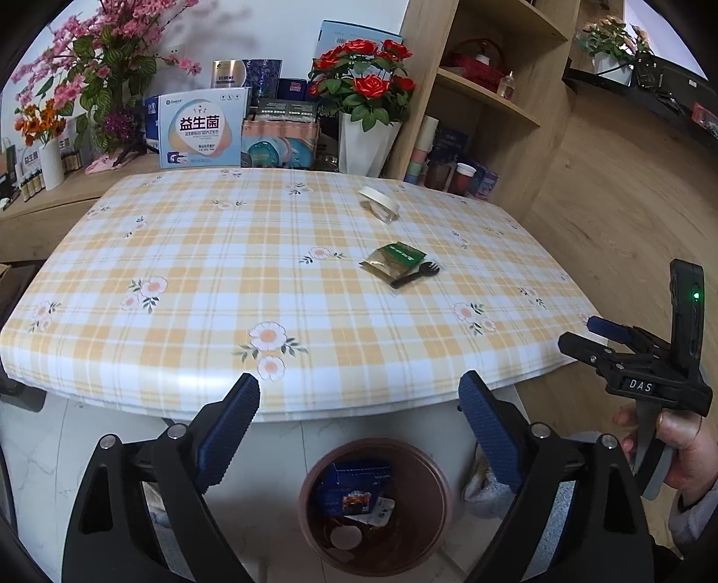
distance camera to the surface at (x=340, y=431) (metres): 0.690
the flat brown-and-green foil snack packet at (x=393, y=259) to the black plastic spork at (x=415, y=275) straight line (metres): 0.045
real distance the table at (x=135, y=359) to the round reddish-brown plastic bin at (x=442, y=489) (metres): 0.500
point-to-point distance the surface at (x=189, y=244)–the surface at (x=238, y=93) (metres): 0.491
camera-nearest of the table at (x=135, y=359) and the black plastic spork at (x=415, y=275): table
